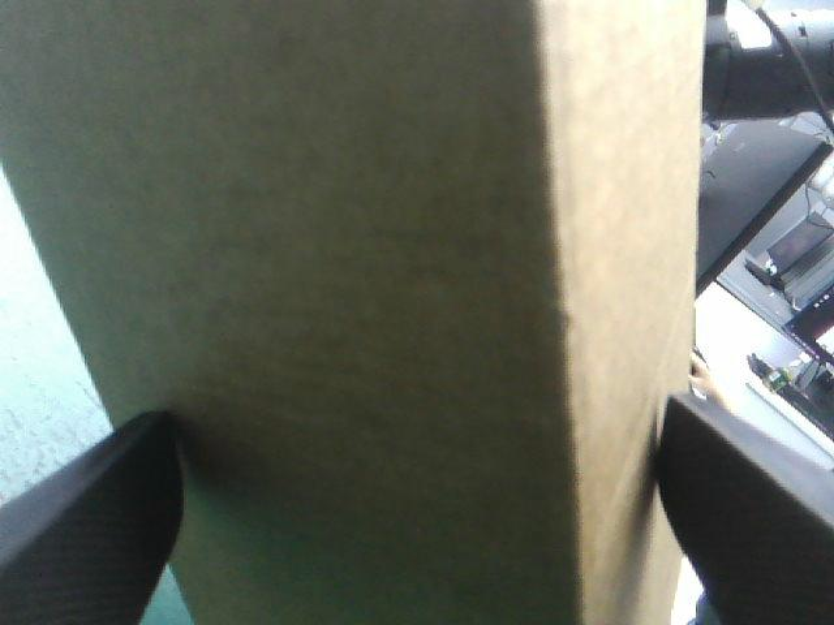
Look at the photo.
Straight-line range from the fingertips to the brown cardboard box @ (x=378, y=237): 6 centimetres.
